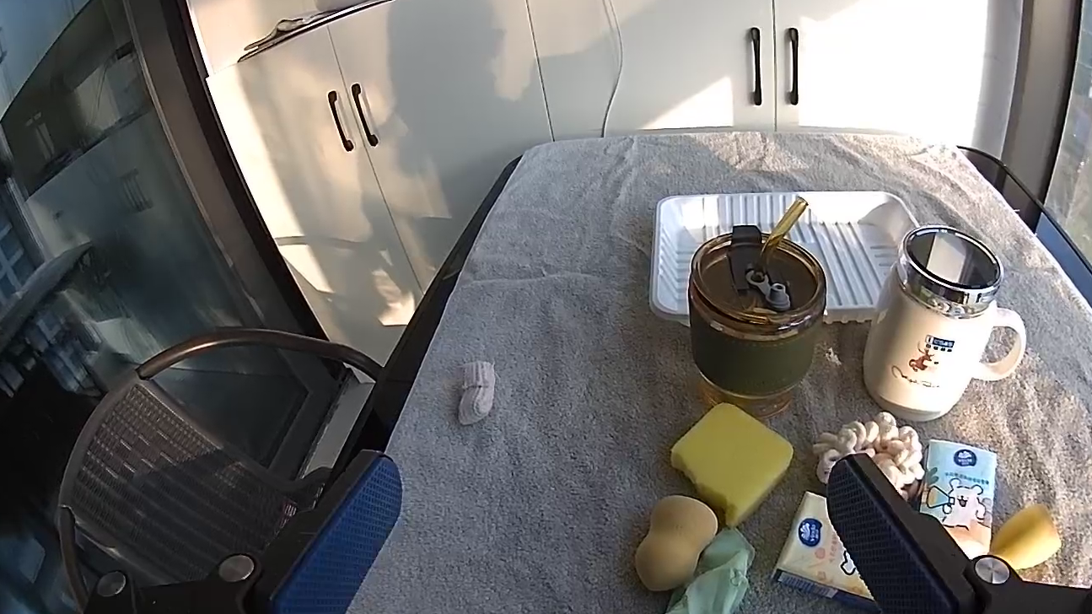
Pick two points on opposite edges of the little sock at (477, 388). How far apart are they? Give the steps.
True span ≈ 5.1 cm
Opposite edges: (473, 424), (482, 360)
Span in the image = √((482 - 473)² + (424 - 360)²) = 65 px
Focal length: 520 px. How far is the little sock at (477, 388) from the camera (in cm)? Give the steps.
Depth = focal length · true span / span in the image = 520 · 5.1 / 65 = 40.8 cm
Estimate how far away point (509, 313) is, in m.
0.488
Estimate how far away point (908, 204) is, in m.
0.546
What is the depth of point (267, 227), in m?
1.073
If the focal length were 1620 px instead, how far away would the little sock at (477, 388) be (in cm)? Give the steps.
Depth = focal length · true span / span in the image = 1620 · 5.1 / 65 = 127.1 cm
